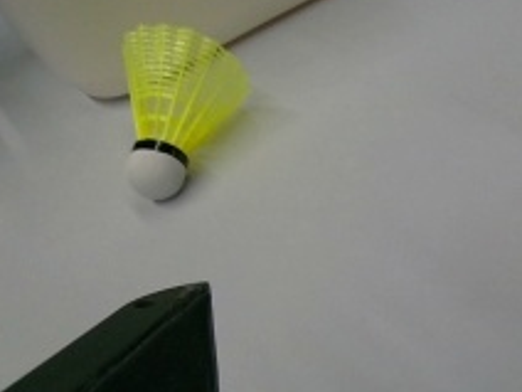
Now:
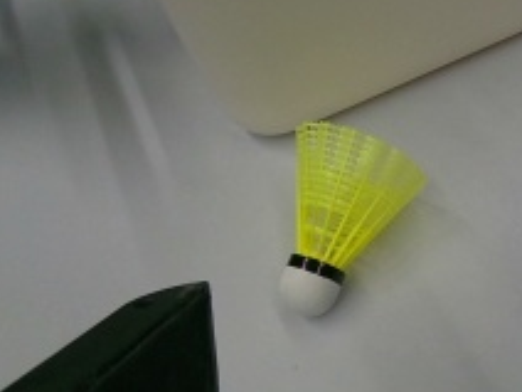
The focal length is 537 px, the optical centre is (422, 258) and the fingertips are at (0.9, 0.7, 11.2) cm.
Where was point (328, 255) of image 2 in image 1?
[166, 135]
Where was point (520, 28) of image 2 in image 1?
out of view
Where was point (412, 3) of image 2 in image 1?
out of view
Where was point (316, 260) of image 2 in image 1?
[154, 140]
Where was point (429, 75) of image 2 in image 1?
[256, 31]
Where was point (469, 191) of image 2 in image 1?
[297, 92]
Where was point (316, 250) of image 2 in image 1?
[153, 133]
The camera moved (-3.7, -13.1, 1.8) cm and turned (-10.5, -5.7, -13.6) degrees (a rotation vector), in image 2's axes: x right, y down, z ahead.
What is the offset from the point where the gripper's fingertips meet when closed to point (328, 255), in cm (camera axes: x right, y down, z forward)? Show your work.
In image 1: (166, 135)
Lens distortion: small
Corrected for the turn = (166, 135) rotated by (10.5, 5.7, 13.6) degrees = (261, -20)
Shift in y = -20 - 255 = -275 px
Pixels from centre = -20 - 258 = -278 px
Depth = (focal length * move down - pixels from centre * move ahead) / shift = (537 * (-13.1) - (-278) * 1.8) / (-275) = (-7034.7 - (-500.4)) / (-275) = -6534.3 / (-275) = 23.8 cm
Right of the camera = (x - centre x) * depth / focal length = (328 - 422) * 23.8 / 537 = -4.2 cm
Down from the camera = (y - centre y) * depth / focal length = (255 - 258) * 23.8 / 537 = -0.1 cm
Offset = (right, down, depth) - fingertips = (-4.2, -0.1, 23.8) - (0.9, 0.7, 11.2) = (-5.1, -0.8, 12.6) cm
Between the fingers? no
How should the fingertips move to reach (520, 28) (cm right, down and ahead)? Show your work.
In image 1: out of view, so can't triangulate
Depth ~ 32.9 cm
Right of the camera = (x - centre x) * depth / focal length = (520 - 422) * 32.9 / 537 = 6.0 cm
Down from the camera = (y - centre y) * depth / focal length = (28 - 258) * 32.9 / 537 = -14.1 cm
Offset = (right, down, depth) - fingertips = (6.0, -14.1, 32.9) - (0.9, 0.7, 11.2) = (5.1, -14.8, 21.7) cm
Between the fingers? no
